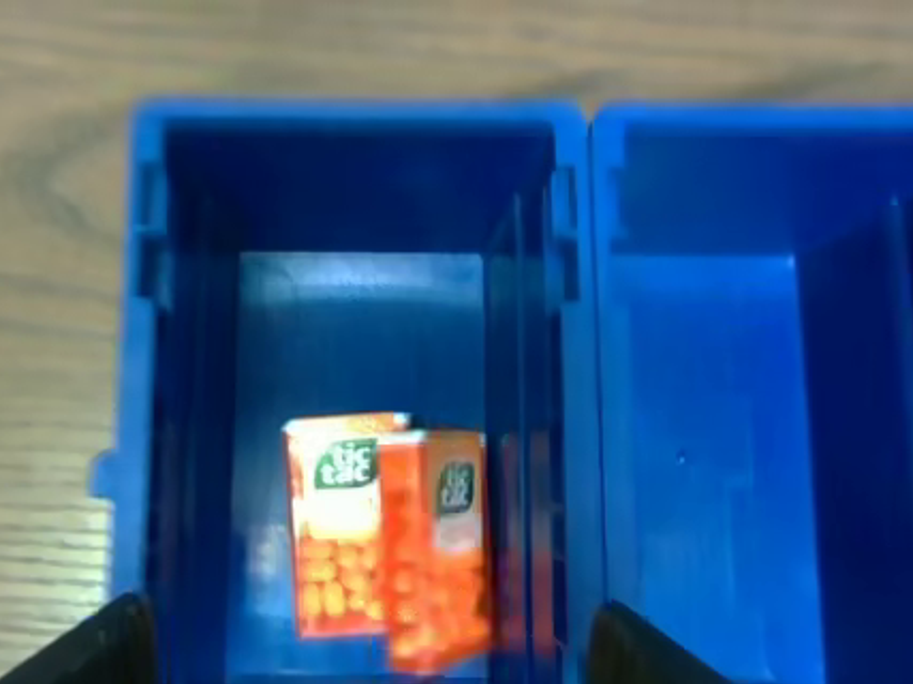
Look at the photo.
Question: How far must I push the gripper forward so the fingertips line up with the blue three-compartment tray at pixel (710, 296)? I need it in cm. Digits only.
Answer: 14.8

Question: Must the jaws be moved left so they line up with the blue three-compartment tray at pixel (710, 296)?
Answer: No

